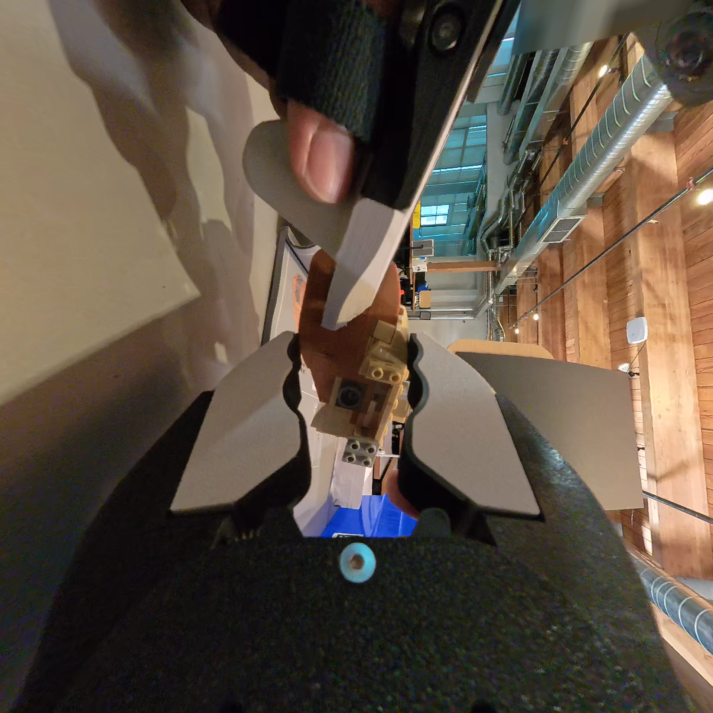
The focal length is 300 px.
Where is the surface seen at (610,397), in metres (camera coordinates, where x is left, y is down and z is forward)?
(-0.546, 0.088, 0.643)

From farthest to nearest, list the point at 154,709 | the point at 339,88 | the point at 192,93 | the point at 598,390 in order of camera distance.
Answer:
the point at 598,390 → the point at 192,93 → the point at 339,88 → the point at 154,709

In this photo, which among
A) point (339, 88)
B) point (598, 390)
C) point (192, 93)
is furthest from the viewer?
point (598, 390)

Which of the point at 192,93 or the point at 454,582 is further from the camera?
the point at 192,93

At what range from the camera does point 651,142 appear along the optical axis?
3.142 m

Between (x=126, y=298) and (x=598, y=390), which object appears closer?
(x=126, y=298)

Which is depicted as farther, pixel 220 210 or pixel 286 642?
pixel 220 210

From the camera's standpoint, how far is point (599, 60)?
13.570 ft

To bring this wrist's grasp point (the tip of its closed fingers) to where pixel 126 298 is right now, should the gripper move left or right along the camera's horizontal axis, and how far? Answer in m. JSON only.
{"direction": "left", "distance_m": 0.075}

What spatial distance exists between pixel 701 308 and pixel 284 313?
13.563 ft

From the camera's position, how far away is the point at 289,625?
43 millimetres

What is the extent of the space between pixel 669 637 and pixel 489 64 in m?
4.015

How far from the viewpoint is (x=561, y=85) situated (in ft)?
14.604

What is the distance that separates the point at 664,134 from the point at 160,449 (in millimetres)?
5050

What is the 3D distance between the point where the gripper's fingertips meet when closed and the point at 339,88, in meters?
0.091

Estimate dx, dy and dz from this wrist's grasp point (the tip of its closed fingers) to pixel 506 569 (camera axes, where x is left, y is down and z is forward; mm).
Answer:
(-25, 45, -95)

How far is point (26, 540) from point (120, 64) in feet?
0.450

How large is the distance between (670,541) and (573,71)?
5.913 meters

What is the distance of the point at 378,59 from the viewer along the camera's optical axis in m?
0.071

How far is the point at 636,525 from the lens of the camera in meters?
3.278

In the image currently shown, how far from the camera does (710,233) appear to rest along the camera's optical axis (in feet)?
8.830

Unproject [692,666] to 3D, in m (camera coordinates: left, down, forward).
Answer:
(-2.400, 2.211, 2.137)

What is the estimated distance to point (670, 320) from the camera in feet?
9.499

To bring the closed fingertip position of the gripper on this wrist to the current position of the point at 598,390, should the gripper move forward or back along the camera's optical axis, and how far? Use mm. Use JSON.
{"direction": "forward", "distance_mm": 492}

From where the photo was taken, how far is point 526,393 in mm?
597

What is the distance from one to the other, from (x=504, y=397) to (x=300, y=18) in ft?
0.361

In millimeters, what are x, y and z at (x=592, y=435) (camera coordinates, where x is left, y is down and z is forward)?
(-481, 161, 610)
